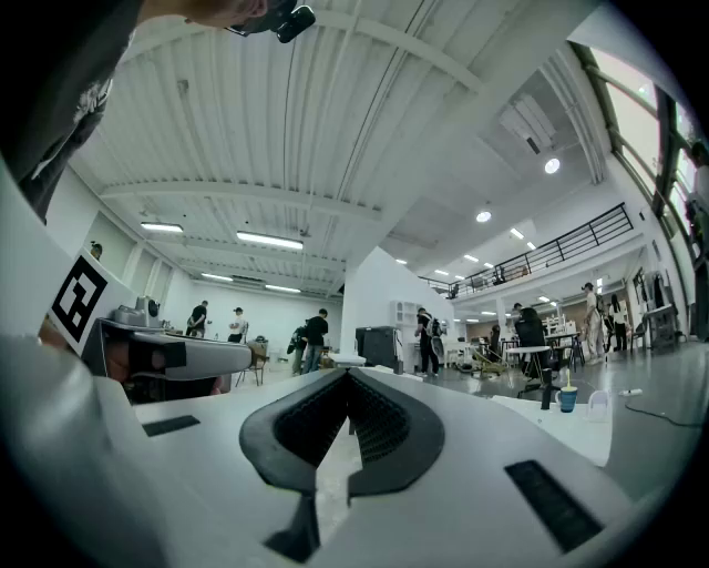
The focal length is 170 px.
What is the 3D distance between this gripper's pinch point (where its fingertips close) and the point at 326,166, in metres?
2.027

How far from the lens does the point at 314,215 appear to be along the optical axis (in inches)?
94.65

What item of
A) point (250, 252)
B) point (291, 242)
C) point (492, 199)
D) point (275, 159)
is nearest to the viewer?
point (275, 159)

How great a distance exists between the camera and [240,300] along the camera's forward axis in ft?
17.102

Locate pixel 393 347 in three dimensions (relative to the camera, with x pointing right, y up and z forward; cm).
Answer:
(71.2, -111.5, 286.2)

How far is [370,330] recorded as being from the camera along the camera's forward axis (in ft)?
10.093

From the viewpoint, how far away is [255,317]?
5.237 m

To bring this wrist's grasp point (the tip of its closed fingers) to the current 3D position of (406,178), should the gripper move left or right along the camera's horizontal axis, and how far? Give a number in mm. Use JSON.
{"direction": "right", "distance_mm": 561}

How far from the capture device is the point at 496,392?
1712 mm

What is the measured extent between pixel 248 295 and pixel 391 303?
479.2 centimetres

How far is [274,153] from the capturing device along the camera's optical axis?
1410 millimetres

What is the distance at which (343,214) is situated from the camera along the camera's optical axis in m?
2.116

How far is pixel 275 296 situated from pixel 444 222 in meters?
7.165

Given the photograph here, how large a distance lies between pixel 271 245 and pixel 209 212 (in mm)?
1367

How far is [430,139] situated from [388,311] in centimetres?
377.5

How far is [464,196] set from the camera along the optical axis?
15.692ft

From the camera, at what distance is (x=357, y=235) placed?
2863 mm

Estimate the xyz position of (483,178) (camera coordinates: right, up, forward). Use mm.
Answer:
(4029, 3346, 3917)

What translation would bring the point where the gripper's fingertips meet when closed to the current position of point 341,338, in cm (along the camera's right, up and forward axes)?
(-22.9, -96.8, 301.3)

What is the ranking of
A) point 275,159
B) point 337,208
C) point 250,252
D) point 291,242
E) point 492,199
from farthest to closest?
1. point 492,199
2. point 250,252
3. point 291,242
4. point 337,208
5. point 275,159

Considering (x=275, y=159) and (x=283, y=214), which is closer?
(x=275, y=159)

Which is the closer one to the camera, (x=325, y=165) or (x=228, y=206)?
(x=325, y=165)

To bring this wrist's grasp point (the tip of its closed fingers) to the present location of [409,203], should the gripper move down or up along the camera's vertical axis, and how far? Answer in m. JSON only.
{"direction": "up", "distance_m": 0.985}

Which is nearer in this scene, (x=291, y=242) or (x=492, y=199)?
(x=291, y=242)

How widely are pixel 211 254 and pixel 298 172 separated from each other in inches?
155.90

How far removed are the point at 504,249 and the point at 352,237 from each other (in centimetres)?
658.2

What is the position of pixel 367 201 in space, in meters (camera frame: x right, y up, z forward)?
(0.174, 1.117, 2.086)
